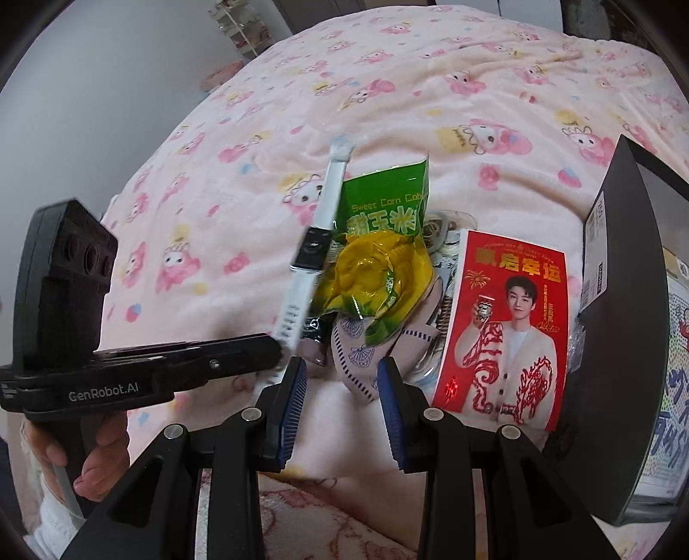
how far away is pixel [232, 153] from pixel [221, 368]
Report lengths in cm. 38.0 centimetres
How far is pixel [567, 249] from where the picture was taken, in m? 0.161 metres
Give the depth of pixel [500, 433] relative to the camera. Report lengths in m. 0.064 metres
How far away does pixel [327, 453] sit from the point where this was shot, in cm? 14.5 centimetres
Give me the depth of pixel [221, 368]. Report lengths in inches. 4.7 inches
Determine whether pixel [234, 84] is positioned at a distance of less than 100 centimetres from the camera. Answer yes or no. yes
